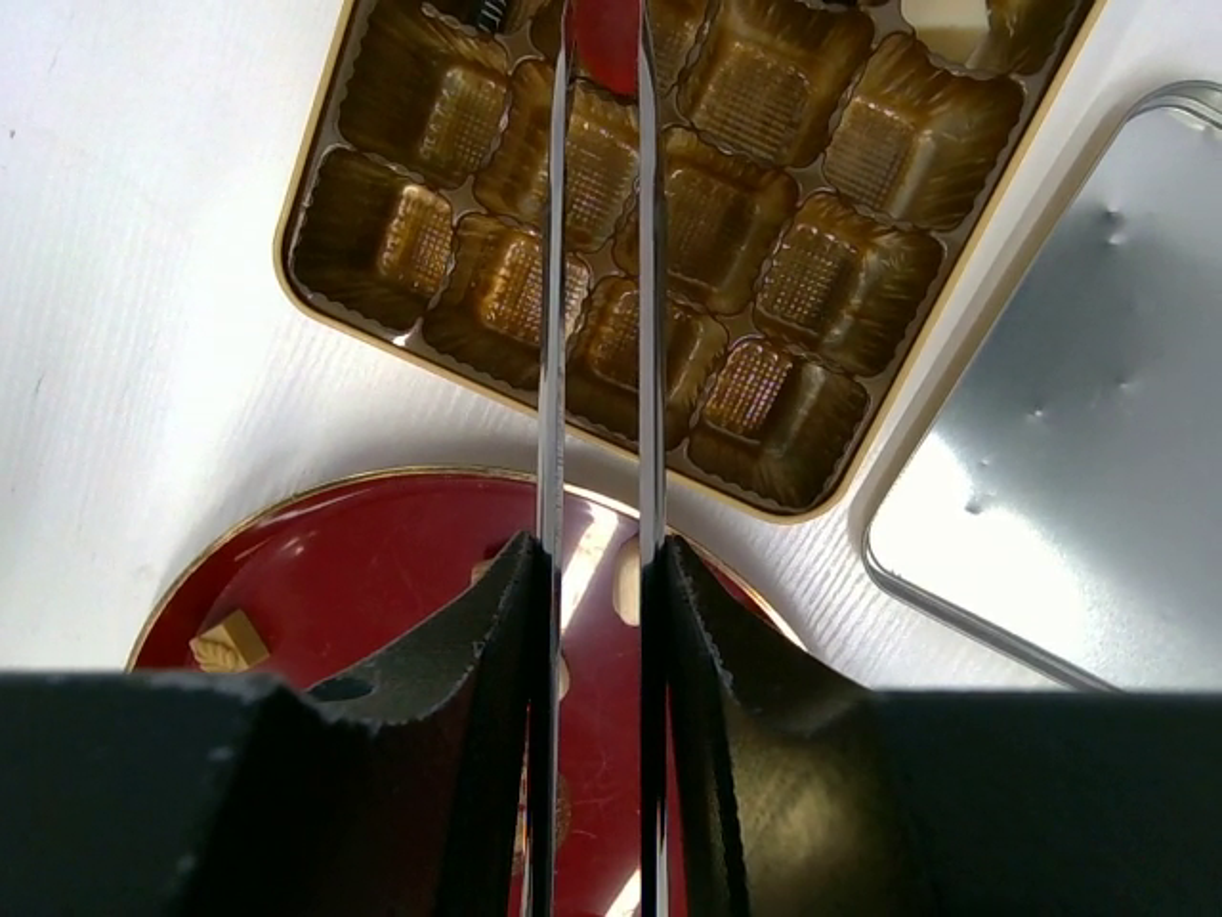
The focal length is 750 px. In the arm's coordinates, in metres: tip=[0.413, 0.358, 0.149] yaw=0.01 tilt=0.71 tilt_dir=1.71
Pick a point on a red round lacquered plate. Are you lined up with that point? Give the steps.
Red round lacquered plate: at (346, 564)
Spot straight below the gripper: (643, 448)
Error right in the picture ≈ -0.115 m
Error up in the picture ≈ -0.049 m
Picture right, in the arm's axes = (cos(yaw), sin(yaw)) = (cos(0.01), sin(0.01)) = (1.000, 0.010)
Picture up, in the arm's axes = (-sin(yaw), cos(yaw)) = (-0.010, 1.000)
Move = error right × picture right + error up × picture up = -0.115 × (1.000, 0.010) + (-0.049) × (-0.010, 1.000) = (-0.115, -0.050) m
Target = tip + move = (0.413, 0.358) + (-0.115, -0.050) = (0.298, 0.308) m
Distance to move = √((-0.115)² + (-0.050)²) = 0.125 m
Lined up (within 0.02 m)? 0.125 ≥ 0.02, so no
